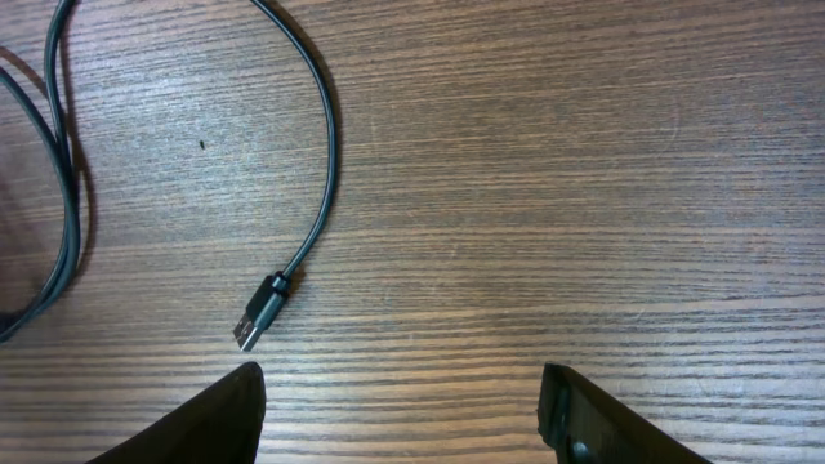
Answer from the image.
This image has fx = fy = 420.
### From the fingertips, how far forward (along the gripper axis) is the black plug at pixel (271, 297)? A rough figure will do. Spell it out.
three inches

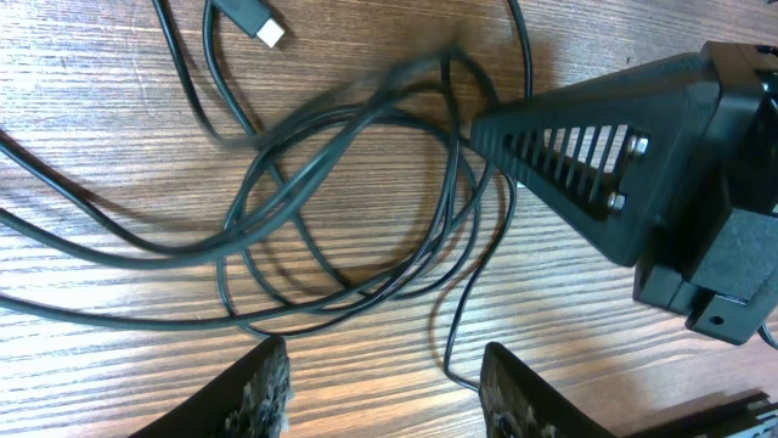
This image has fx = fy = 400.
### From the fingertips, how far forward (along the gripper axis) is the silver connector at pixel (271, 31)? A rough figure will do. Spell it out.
three inches

